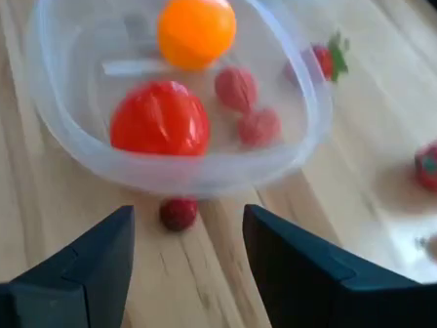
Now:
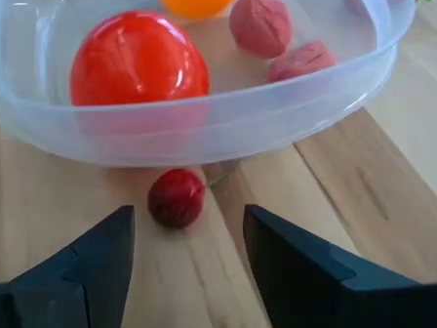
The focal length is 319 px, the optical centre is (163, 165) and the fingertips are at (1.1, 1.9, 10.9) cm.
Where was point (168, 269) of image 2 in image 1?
[169, 260]
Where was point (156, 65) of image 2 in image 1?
[180, 127]
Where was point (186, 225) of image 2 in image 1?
[182, 230]
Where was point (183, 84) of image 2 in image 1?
[196, 140]
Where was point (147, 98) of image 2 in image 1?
[175, 147]
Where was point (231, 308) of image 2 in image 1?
[210, 286]
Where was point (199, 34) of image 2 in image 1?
[189, 79]
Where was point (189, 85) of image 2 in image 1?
[199, 140]
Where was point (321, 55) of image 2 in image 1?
[274, 121]
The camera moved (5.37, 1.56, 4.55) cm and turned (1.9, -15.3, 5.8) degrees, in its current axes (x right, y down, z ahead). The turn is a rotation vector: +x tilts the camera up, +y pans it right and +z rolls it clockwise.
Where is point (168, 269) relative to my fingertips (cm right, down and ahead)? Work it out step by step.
Same point in image 1: (169, 260)
Lens distortion: small
Without the rotation = (169, 260) rotated by (-1.9, 15.3, -5.8) degrees = (268, 271)
Shift in x = 268 − 168 = 100 px
Pixels from centre = 268 − 163 = 105 px
Depth = (focal length × move right − pixels from centre × move ahead) ÷ shift = (319 × 5.37 − 105 × 4.55) ÷ 100 = (1713.03 − 477.75) ÷ 100 = 1235.28 ÷ 100 = 12.4 cm
Right of the camera = (x − centre x) × depth ÷ focal length = (168 − 163) × 12.4 ÷ 319 = 0.2 cm
Down from the camera = (y − centre y) × depth ÷ focal length = (269 − 165) × 12.4 ÷ 319 = 4.0 cm
Offset = (right, down, depth) − fingertips = (0.2, 4.0, 12.4) − (1.1, 1.9, 10.9) = (-0.9, 2.1, 1.5) cm
Would closing now pinch that exact spot? no
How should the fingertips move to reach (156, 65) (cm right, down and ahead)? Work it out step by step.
Same point in image 1: (180, 127)
Lens distortion: small
Without the rotation = (180, 127) rotated by (-1.9, 15.3, -5.8) degrees = (265, 130)
Shift in x = 265 − 156 = 109 px
Pixels from centre = 265 − 163 = 102 px
Depth = (focal length × move right − pixels from centre × move ahead) ÷ shift = (319 × 5.37 − 102 × 4.55) ÷ 109 = (1713.03 − 464.1) ÷ 109 = 1248.93 ÷ 109 = 11.5 cm
Right of the camera = (x − centre x) × depth ÷ focal length = (156 − 163) × 11.5 ÷ 319 = -0.3 cm
Down from the camera = (y − centre y) × depth ÷ focal length = (65 − 165) × 11.5 ÷ 319 = -3.6 cm
Offset = (right, down, depth) − fingertips = (-0.3, -3.6, 11.5) − (1.1, 1.9, 10.9) = (-1.4, -5.5, 0.6) cm
Would closing now pinch that exact spot? no
